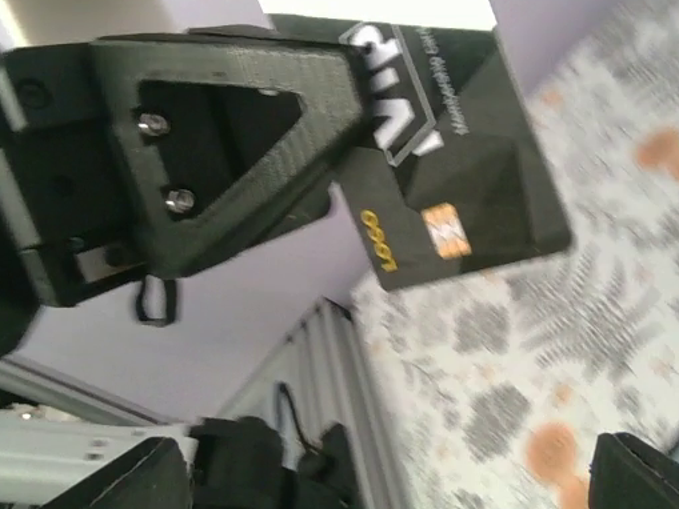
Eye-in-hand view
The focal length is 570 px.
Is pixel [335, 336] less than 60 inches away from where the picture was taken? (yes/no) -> Yes.
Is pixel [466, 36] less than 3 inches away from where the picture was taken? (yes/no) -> No.
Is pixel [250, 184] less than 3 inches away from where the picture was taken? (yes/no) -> No.
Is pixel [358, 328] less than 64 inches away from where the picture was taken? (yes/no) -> Yes.
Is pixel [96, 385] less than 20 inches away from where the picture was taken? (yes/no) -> No.
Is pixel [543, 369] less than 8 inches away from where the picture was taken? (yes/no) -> No.
